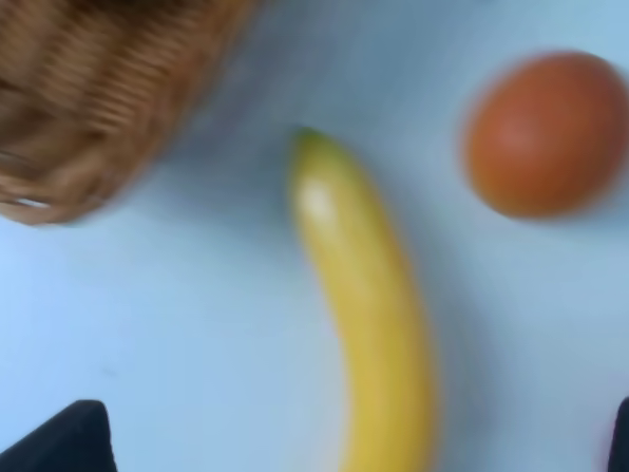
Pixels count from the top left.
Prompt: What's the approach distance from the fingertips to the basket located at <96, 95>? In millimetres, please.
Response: 177 mm

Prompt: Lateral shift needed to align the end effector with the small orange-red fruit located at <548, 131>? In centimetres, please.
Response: 6.8 cm to the right

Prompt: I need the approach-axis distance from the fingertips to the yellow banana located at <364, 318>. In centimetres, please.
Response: 11.7 cm

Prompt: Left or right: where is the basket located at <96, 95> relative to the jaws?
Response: Left

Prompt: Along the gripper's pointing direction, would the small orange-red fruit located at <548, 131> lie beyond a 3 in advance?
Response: Yes

